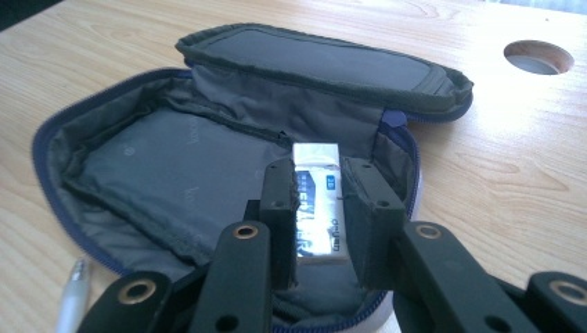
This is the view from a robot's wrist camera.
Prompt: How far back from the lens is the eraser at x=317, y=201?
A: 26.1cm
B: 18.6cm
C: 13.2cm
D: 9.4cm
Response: D

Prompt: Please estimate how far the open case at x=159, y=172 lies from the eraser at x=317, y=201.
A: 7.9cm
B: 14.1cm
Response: B

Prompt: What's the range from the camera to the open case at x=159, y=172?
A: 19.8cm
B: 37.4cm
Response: A

